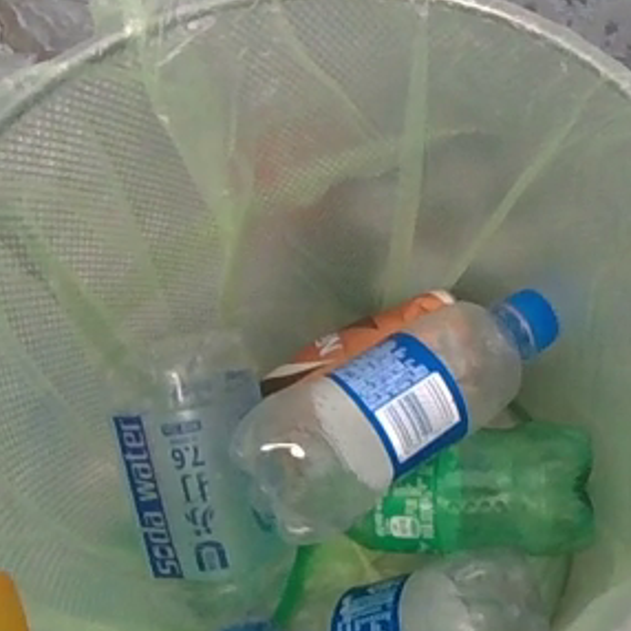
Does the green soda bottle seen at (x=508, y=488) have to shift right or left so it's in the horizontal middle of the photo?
left
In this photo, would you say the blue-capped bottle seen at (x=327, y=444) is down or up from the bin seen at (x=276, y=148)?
down
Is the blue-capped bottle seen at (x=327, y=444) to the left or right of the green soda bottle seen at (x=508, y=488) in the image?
left
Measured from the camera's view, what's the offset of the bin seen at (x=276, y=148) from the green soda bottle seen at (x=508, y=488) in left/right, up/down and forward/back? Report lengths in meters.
left by 0.100 metres, up by 0.150 metres, back by 0.024 metres
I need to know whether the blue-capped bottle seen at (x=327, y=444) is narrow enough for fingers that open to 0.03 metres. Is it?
no
